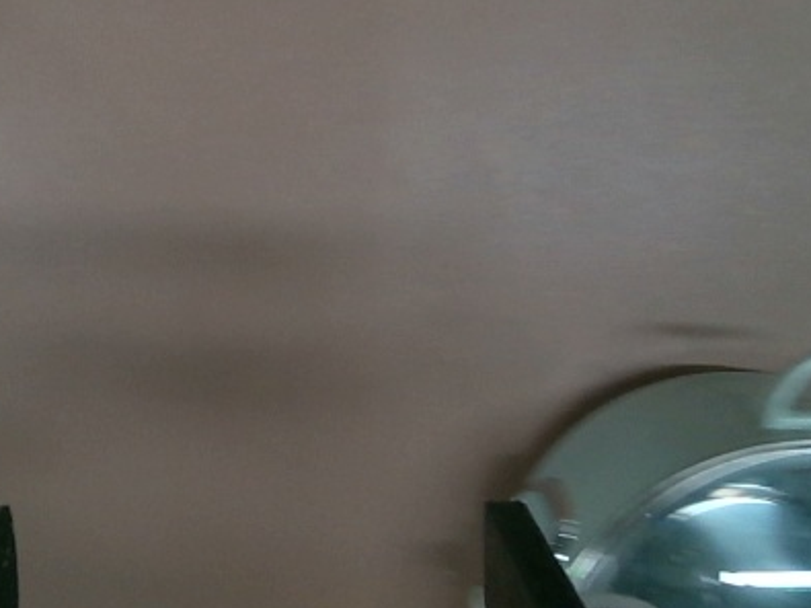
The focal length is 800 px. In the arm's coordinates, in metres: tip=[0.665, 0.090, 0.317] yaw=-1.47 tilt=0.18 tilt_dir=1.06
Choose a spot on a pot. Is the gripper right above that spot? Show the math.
Pot: at (742, 557)
Going straight down, the gripper lands at: (358, 320)
Error right in the image ~ 0.201 m
Error up in the image ~ -0.117 m
Image right, in the arm's axes = (cos(yaw), sin(yaw)) = (cos(-1.47), sin(-1.47)) = (0.101, -0.995)
Image up, in the arm's axes = (-sin(yaw), cos(yaw)) = (0.995, 0.101)
Move = error right * image right + error up * image up = 0.201 * (0.101, -0.995) + (-0.117) * (0.995, 0.101) = (-0.096, -0.212) m
New position = tip + move = (0.665, 0.090) + (-0.096, -0.212) = (0.569, -0.122) m
Distance to move = sqrt((-0.096)**2 + (-0.212)**2) = 0.233 m
Lined up (within 0.02 m)? 0.233 >= 0.02, so no
